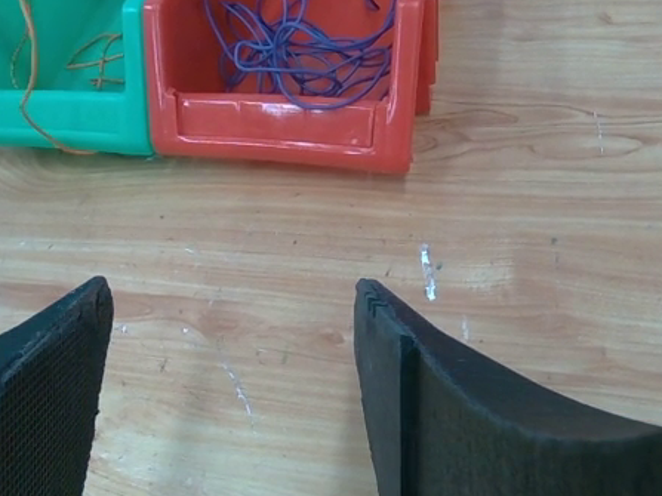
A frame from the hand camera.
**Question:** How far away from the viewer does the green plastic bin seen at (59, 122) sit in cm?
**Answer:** 29.9

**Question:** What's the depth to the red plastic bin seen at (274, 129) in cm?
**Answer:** 27.2

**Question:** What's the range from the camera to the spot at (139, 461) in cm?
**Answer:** 24.4

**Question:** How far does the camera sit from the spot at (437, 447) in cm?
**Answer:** 8.3

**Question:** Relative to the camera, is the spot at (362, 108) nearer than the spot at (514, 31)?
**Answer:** yes

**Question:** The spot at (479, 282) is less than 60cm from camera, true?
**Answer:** yes

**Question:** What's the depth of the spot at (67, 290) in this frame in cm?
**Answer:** 29.2

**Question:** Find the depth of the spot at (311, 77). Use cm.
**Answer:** 31.1

